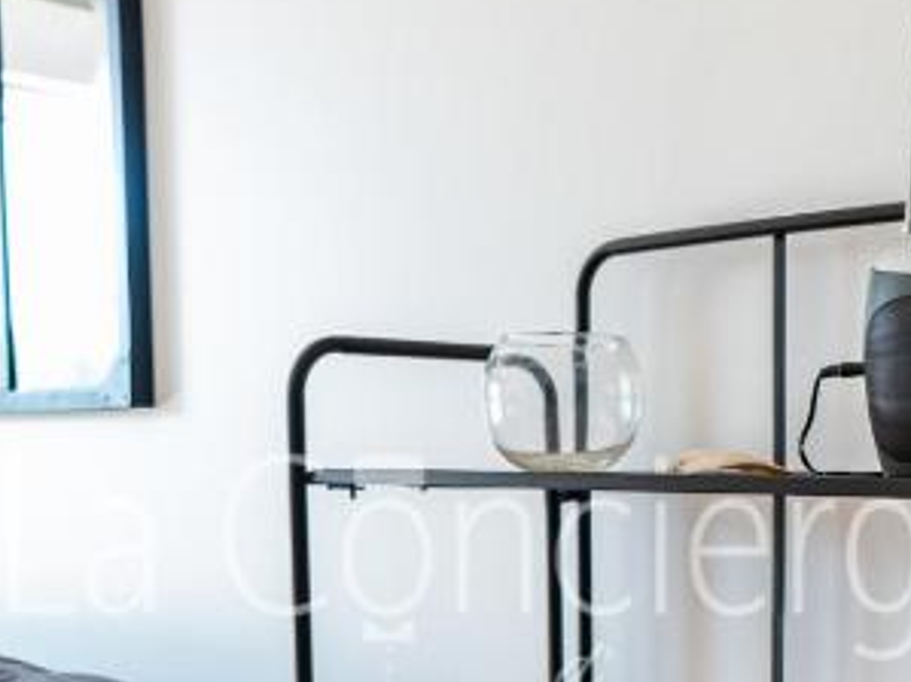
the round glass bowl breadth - 0.10 meters
